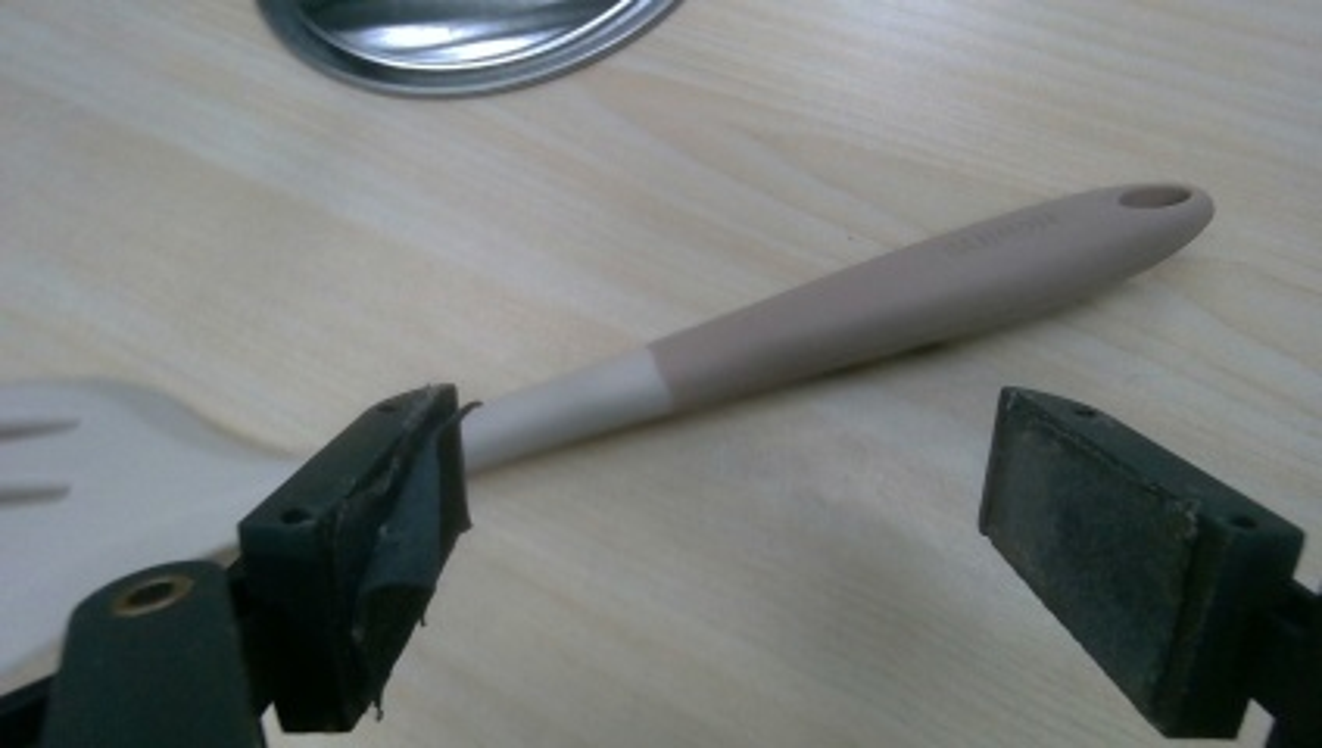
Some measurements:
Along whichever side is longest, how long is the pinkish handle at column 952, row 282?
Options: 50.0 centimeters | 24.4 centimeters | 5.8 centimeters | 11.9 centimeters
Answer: 11.9 centimeters
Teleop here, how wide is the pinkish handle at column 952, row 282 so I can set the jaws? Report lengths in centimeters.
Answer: 2.0 centimeters
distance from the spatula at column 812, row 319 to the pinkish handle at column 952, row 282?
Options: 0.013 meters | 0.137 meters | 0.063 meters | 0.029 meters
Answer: 0.029 meters
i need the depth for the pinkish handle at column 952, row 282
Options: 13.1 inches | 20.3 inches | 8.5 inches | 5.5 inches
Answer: 5.5 inches
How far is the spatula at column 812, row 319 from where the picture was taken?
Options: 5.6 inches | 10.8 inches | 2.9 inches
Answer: 5.6 inches
